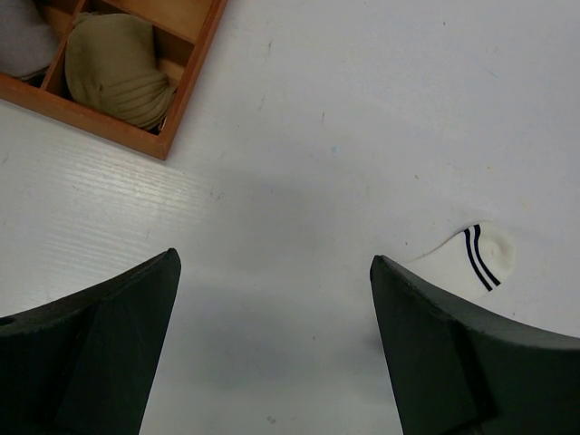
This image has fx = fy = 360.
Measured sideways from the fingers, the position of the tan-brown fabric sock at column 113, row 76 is 0.128 metres to the left.
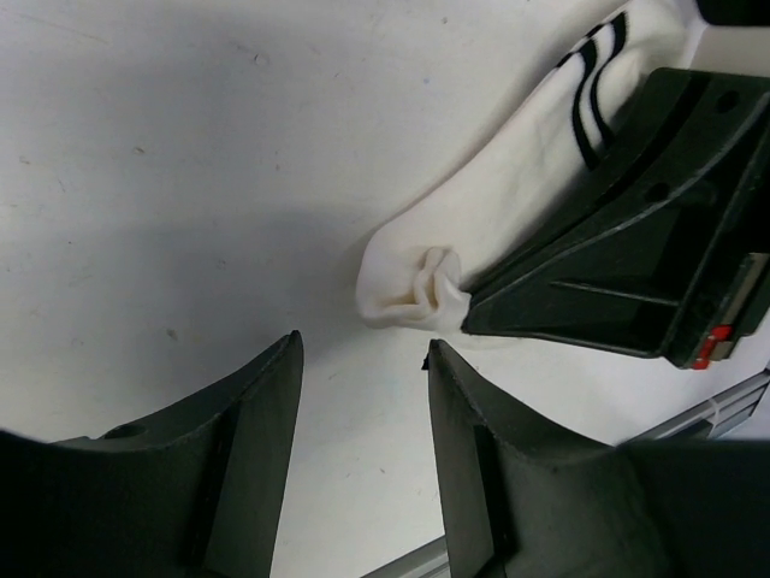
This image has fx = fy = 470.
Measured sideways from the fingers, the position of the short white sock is 0.019 metres to the right.
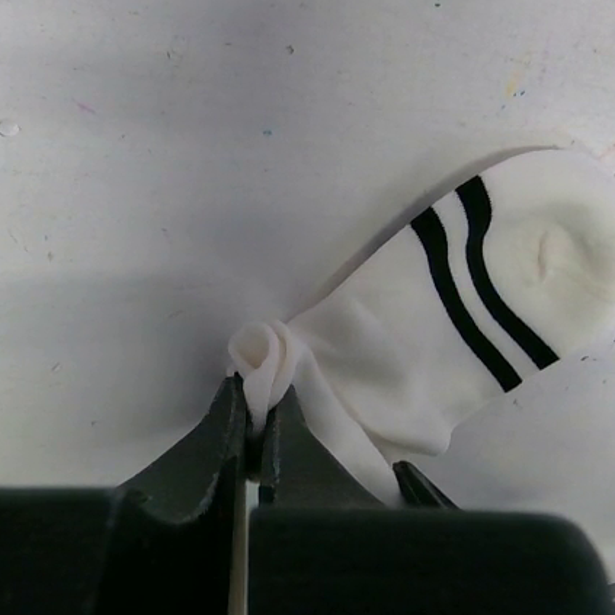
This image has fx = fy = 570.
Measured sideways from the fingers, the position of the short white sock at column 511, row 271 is 0.071 metres to the right.
